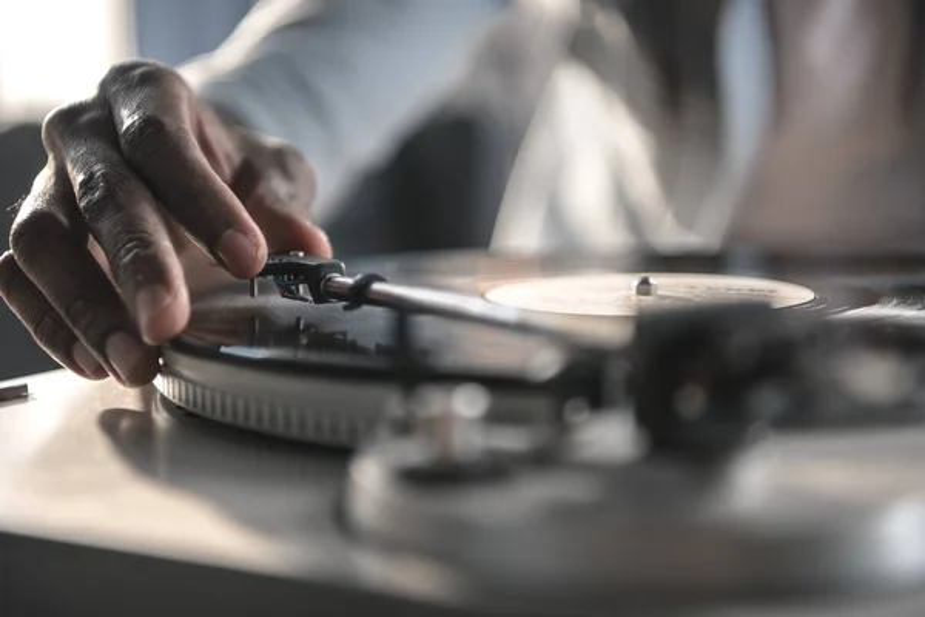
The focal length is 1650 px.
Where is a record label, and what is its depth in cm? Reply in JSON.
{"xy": [642, 292], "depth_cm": 49.1}
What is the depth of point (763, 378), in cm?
32.6
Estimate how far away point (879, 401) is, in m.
0.35
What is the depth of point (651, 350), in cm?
31.8
